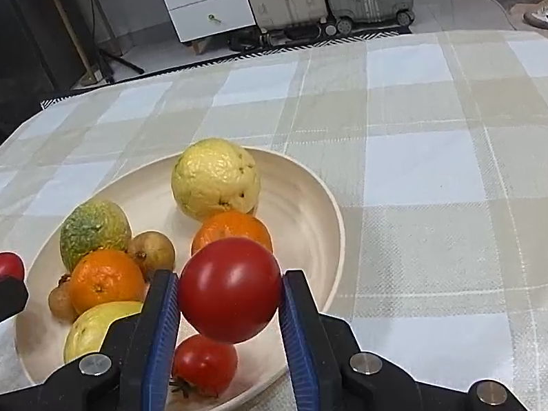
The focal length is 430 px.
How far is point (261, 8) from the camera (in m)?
1.585
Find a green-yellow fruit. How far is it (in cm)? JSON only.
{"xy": [216, 176], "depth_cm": 23.7}
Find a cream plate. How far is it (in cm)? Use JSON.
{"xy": [297, 207], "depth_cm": 25.1}
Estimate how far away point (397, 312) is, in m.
0.186
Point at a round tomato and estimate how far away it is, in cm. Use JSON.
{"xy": [228, 288], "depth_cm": 11.2}
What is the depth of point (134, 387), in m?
0.073
